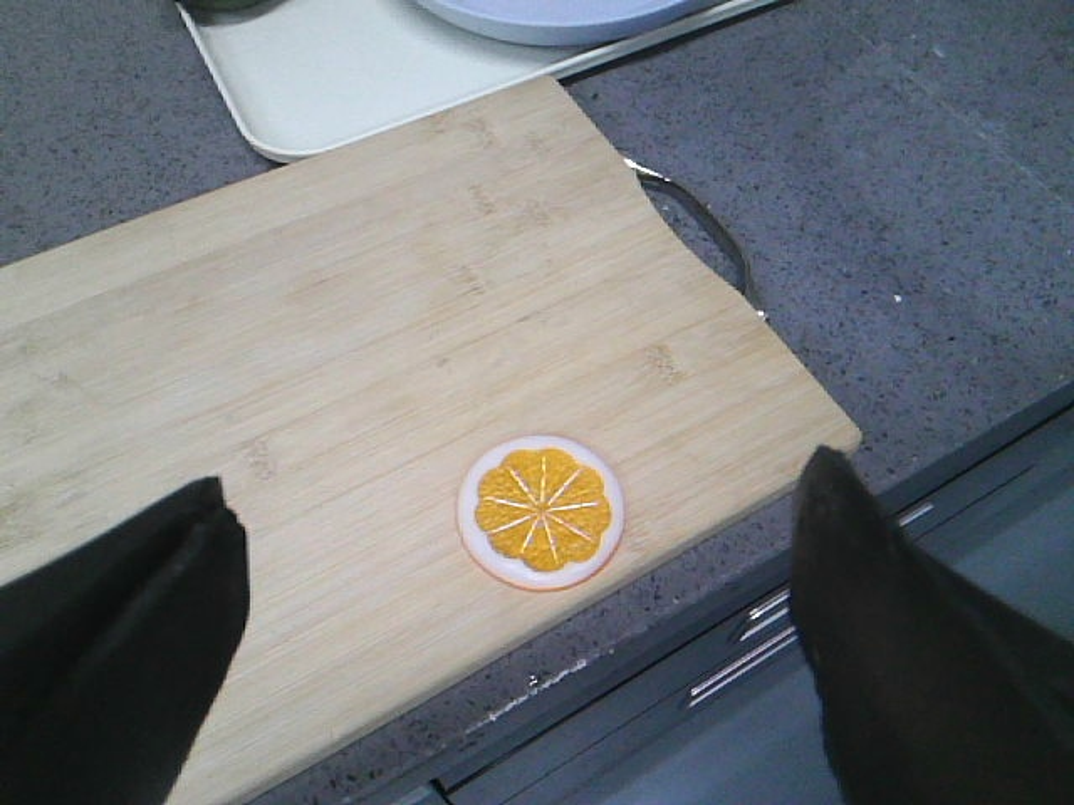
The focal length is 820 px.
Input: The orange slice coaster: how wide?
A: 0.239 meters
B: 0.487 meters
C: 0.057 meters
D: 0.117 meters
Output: C
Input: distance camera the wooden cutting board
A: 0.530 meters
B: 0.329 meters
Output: B
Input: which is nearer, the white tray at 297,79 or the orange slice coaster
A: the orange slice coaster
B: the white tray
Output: A
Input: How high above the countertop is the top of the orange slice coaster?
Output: 0.018 meters
